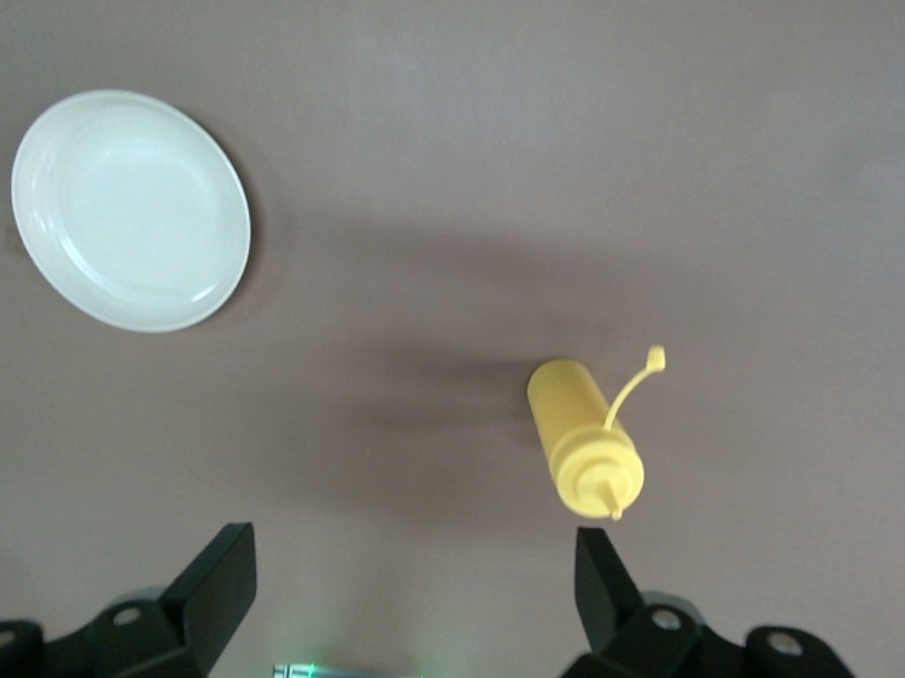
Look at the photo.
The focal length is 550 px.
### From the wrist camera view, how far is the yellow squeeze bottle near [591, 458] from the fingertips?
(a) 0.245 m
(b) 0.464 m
(a) 0.245 m

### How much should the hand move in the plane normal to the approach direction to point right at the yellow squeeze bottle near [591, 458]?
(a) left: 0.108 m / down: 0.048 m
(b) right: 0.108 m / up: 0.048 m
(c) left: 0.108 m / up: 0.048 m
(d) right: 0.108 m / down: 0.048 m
(d) right: 0.108 m / down: 0.048 m

